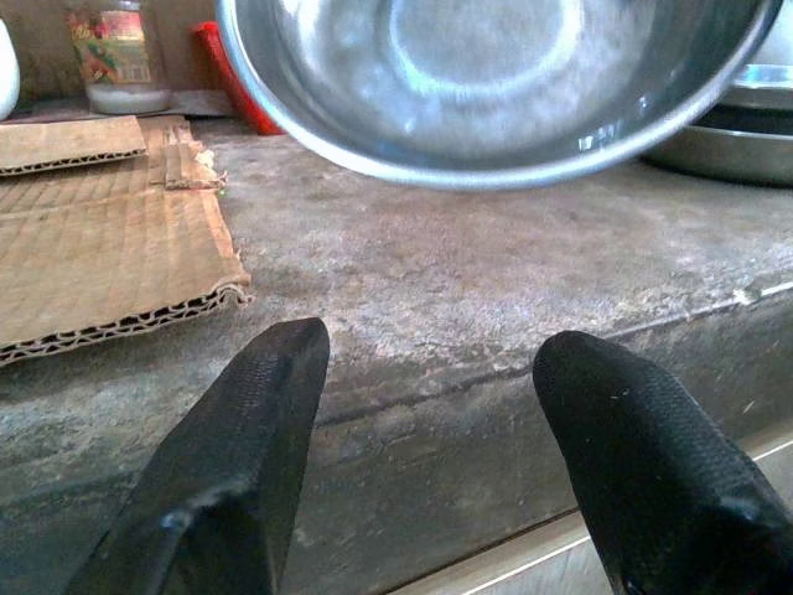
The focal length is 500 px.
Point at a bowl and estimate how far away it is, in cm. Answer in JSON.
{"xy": [497, 87], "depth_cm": 17.1}
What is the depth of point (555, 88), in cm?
16.8
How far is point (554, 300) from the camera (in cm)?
16.2
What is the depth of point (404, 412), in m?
0.13
